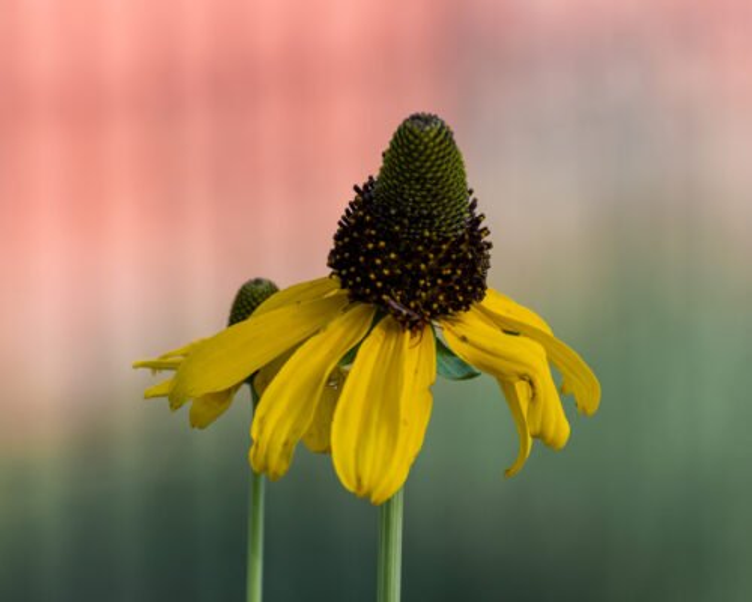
width (the flower center disc florets at column 414, row 231):
0.03 metres
the flower center disc florets at column 414, row 231 size along longest axis:
0.04 metres
the green elongated seed cone at column 423, row 178 width estimate:
0.02 metres
